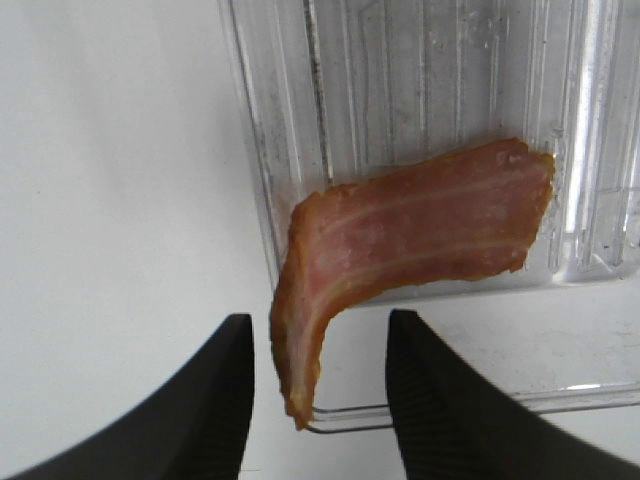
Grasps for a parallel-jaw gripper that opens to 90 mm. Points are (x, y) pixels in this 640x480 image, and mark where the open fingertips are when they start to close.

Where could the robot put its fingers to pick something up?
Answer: [[265, 213], [326, 394]]

